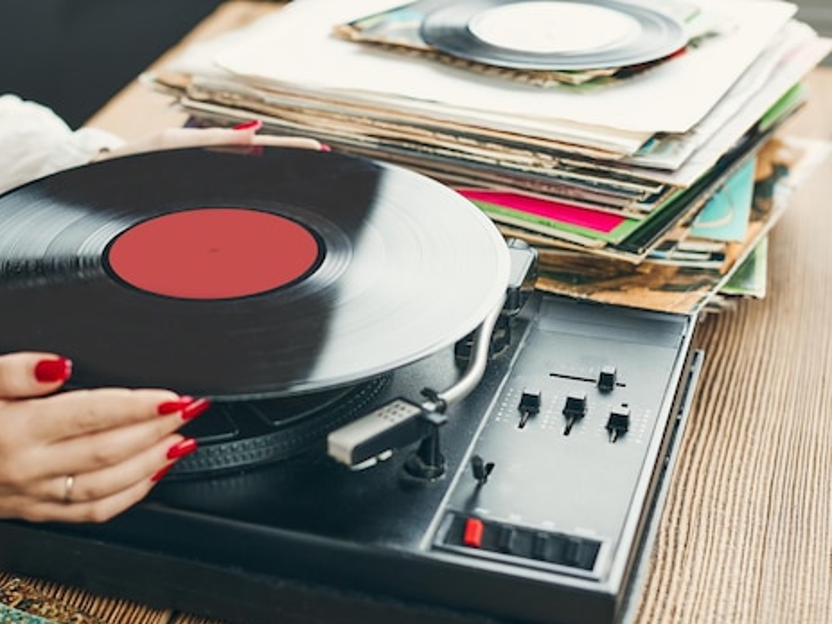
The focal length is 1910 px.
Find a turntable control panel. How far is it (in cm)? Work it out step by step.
Location: (566, 445)
Edge pixels: (498, 563), (646, 315)
Size in the image = sqrt((646 - 498)^2 + (563 - 315)^2) = 289 px
Physical size ≈ 14.3 cm
Depth = focal length * physical size / size in the image = 1910 * 14.3 / 289 = 94.5 cm
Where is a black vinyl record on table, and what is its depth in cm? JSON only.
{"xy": [220, 272], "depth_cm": 99.0}
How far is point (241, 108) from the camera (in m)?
1.305
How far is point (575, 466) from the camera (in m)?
0.932
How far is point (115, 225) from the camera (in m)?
1.044
